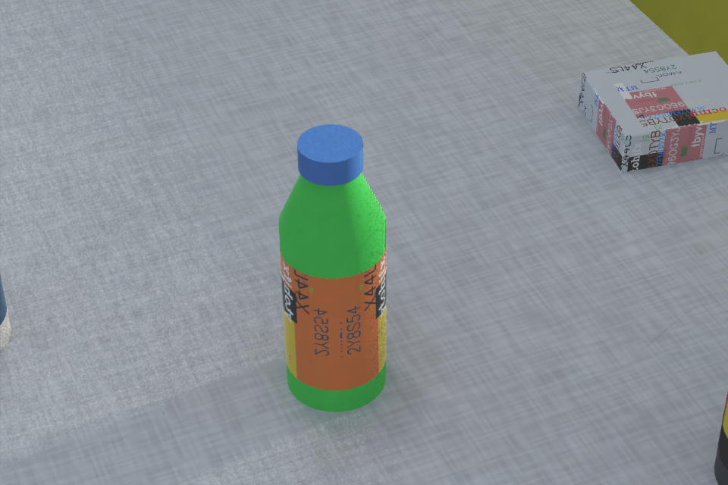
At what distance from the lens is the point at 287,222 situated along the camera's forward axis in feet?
2.467

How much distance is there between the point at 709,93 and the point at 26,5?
18.43 inches

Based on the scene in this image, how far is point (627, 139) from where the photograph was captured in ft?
3.098

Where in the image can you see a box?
(659,110)

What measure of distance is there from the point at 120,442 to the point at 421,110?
32.4 centimetres

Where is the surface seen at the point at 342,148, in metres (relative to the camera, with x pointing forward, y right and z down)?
(0.731, -0.010, -0.042)

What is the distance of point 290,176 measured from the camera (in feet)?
3.151

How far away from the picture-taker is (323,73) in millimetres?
1047

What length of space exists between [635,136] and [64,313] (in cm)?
34.3

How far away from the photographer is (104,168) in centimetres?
96.8

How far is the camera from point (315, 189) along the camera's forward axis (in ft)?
2.415

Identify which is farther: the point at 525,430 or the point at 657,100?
the point at 657,100

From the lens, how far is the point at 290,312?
0.781m

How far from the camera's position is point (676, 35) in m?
1.537

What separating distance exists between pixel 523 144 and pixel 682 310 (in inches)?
6.67

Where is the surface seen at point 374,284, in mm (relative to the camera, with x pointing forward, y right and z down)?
(766, 5, 20)

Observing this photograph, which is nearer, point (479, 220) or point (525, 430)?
point (525, 430)

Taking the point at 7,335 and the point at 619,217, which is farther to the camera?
the point at 619,217
